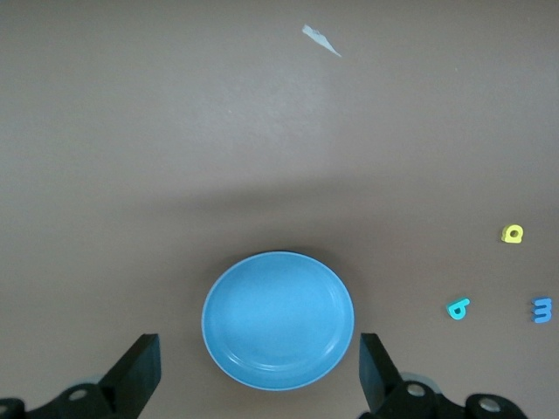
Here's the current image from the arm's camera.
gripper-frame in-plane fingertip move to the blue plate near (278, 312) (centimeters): right by 0.4 / down by 9.6
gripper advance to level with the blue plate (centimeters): 28.4
